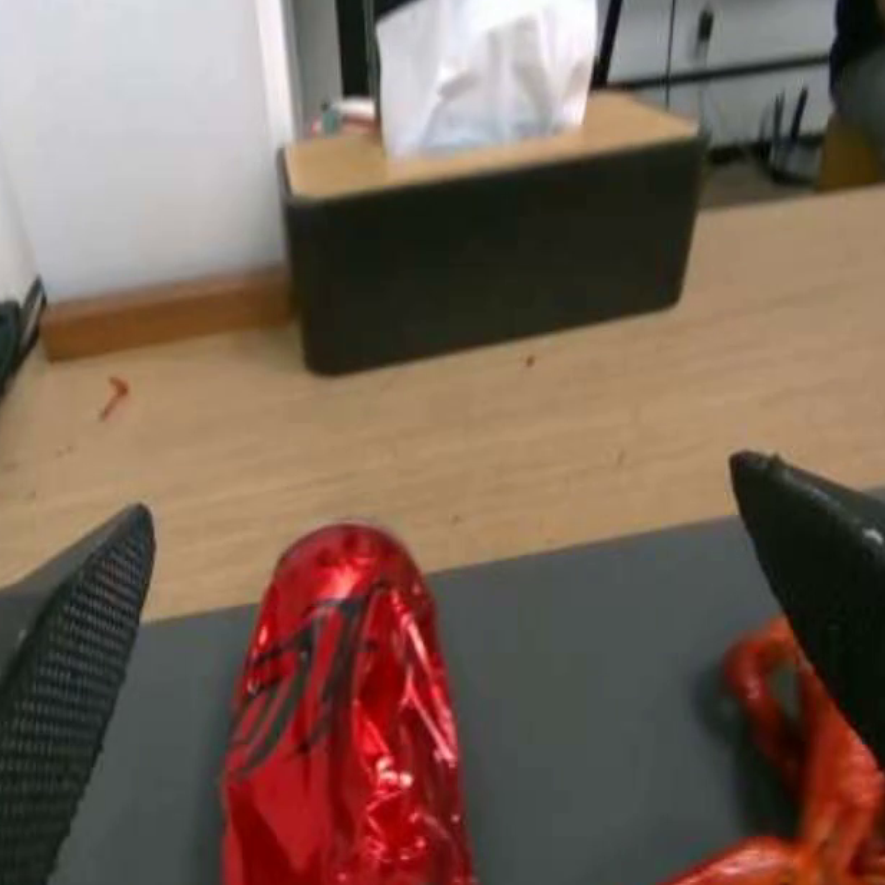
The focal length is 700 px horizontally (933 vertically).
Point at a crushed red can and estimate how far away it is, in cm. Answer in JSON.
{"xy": [344, 841], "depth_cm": 16.3}
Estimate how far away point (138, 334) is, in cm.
43.9
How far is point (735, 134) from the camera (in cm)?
264.1
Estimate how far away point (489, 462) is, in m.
0.342
